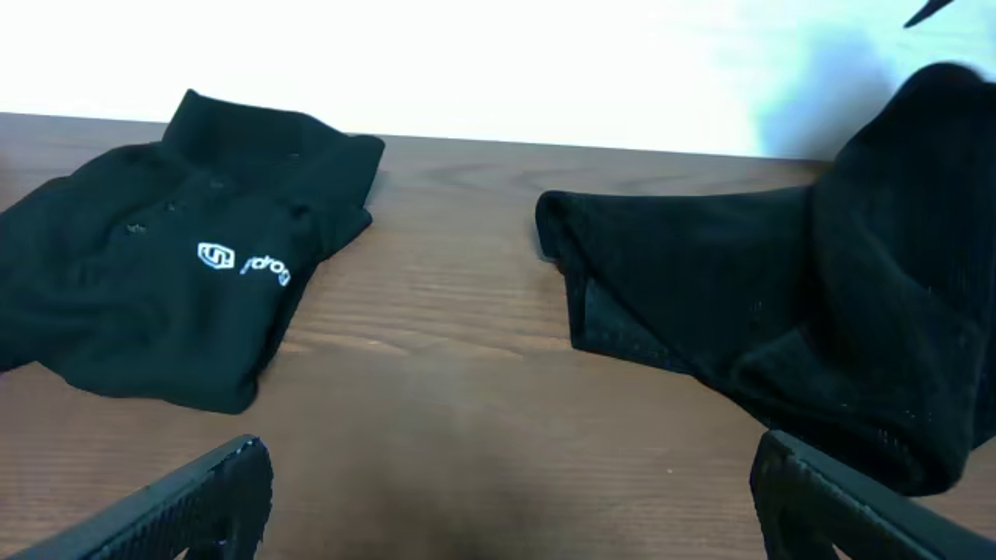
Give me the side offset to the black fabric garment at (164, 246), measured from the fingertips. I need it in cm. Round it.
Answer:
22 centimetres to the left
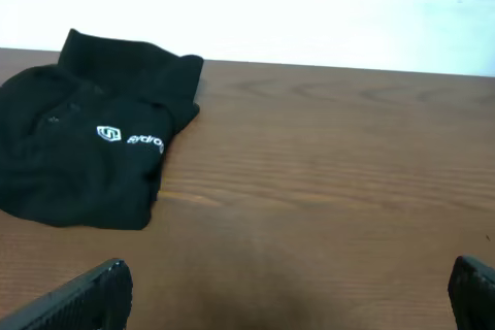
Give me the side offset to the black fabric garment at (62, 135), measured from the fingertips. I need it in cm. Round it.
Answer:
22 centimetres to the left
